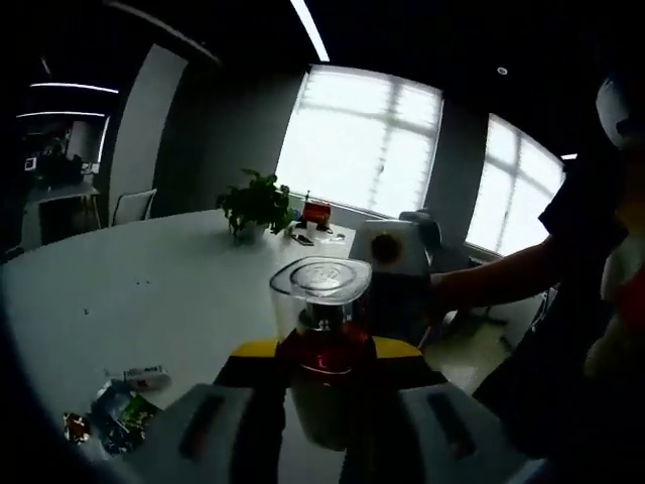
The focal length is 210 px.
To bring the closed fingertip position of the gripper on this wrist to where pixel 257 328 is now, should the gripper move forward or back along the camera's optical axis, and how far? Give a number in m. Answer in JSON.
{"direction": "forward", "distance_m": 0.323}

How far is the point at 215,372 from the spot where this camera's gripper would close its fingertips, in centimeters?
31.6

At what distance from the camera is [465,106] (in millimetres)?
1839

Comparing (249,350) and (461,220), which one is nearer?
(249,350)

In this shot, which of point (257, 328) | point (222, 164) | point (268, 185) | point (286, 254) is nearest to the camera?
point (257, 328)

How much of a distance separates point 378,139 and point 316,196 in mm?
1008

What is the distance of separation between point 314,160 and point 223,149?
132.8 cm

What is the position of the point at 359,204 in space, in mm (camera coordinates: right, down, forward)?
(383, -431, 2442)

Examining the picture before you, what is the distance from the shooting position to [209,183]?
2618 mm

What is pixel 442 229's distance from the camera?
221.8 centimetres

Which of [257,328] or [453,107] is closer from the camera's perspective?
[257,328]

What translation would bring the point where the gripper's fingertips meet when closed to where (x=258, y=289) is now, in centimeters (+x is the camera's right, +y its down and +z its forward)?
(-20.4, 9.8, 48.9)

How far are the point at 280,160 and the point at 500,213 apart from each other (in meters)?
2.932

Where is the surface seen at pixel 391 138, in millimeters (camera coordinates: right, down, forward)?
(763, -1201, 2209)

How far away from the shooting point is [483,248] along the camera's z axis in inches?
85.62

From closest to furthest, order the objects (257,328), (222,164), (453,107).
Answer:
(257,328) < (453,107) < (222,164)

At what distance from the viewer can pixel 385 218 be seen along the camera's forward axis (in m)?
2.391

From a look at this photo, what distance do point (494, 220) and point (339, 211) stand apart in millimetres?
2039

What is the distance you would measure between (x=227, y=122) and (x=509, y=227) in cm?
413.7

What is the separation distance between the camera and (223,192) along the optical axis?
8.578ft

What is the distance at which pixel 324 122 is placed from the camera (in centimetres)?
231.1

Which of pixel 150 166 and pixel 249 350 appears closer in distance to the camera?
pixel 249 350

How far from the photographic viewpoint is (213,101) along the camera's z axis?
7.836ft

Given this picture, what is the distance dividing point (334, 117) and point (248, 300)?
7.950 feet

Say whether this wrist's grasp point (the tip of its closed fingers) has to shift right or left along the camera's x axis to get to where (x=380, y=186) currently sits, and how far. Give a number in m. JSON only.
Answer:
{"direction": "right", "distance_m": 0.626}

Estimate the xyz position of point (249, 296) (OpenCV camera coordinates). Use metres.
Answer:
(-0.218, 0.158, 0.561)

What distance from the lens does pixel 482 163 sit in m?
1.962
